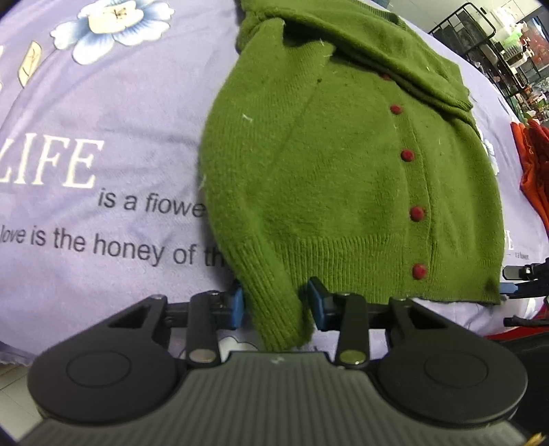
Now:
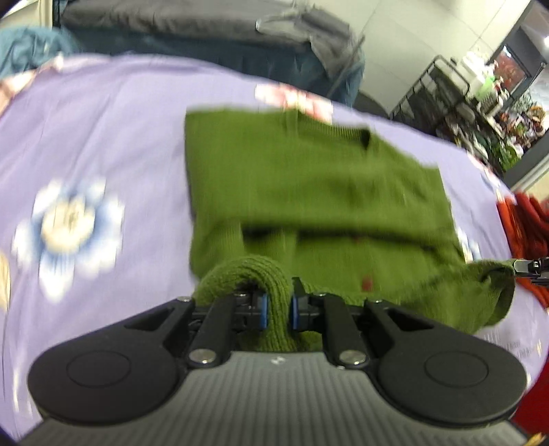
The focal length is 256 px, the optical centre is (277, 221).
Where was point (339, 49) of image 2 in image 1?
out of view
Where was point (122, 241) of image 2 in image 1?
[170, 24]
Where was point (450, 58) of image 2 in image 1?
[480, 8]
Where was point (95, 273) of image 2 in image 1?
[138, 42]
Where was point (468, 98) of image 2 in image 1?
[493, 41]
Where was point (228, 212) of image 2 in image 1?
[277, 8]
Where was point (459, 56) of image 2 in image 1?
[490, 8]
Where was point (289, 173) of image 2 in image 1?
[329, 8]
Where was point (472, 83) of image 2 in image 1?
[499, 31]
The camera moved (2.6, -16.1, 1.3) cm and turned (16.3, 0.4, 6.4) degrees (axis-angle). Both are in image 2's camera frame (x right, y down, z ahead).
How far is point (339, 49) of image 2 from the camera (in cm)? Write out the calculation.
In image 1: out of view, so can't triangulate
Estimated depth ≈ 73.1 cm
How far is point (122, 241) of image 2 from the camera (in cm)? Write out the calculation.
In image 1: (170, 24)
Lens distortion: too large to triangulate
Estimated depth ≈ 24.0 cm
